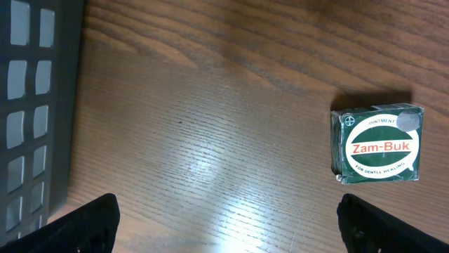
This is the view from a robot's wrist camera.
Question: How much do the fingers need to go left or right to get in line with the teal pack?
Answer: Right 0.122 m.

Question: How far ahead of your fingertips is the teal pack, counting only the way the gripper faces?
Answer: Roughly 0.092 m.

